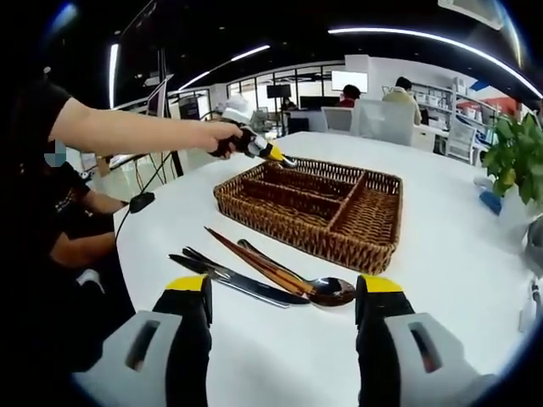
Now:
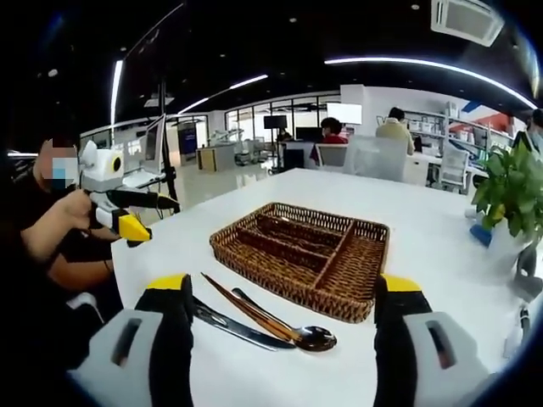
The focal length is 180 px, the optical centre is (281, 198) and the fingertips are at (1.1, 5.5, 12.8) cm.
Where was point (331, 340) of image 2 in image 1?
[349, 292]
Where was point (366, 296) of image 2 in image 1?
[383, 245]
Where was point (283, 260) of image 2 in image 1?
[293, 210]
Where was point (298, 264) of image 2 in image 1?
[308, 213]
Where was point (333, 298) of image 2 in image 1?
[351, 242]
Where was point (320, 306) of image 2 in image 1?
[335, 254]
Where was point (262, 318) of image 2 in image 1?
[271, 269]
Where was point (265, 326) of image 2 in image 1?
[274, 279]
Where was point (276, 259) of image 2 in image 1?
[284, 208]
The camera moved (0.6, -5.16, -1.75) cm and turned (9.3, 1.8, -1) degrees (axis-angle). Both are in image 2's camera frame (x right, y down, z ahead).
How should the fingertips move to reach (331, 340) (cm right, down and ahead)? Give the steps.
Same point in image 1: (349, 292)
Lens distortion: too large to triangulate
Depth by eye ≈ 17.1 cm
Right of the camera ≈ 6.4 cm
Down from the camera ≈ 18.4 cm
Offset = (right, down, depth) - fingertips = (6.4, 18.4, 17.1) - (1.1, 5.5, 12.8) = (5.3, 12.9, 4.3) cm
Between the fingers? no
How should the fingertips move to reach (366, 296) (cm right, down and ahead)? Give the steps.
Same point in image 1: (383, 245)
Lens distortion: too large to triangulate
Depth by eye ≈ 25.1 cm
Right of the camera ≈ 14.7 cm
Down from the camera ≈ 16.9 cm
Offset = (right, down, depth) - fingertips = (14.7, 16.9, 25.1) - (1.1, 5.5, 12.8) = (13.6, 11.4, 12.3) cm
Between the fingers? no
